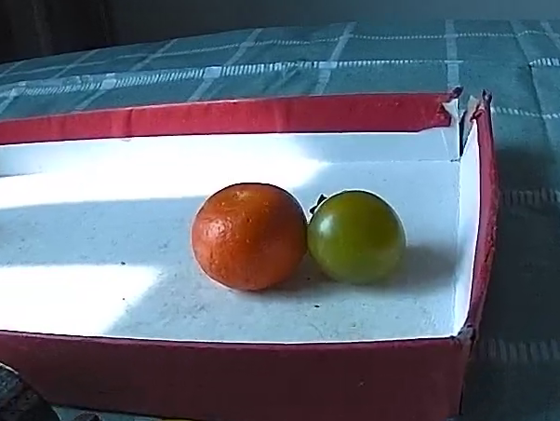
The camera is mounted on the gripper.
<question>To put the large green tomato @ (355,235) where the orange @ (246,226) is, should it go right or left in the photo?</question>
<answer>left</answer>
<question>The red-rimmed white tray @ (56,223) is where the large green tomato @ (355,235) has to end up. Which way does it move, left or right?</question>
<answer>left</answer>
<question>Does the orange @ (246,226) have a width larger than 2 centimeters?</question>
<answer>yep</answer>
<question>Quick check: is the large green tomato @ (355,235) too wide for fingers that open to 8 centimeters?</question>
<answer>nope</answer>
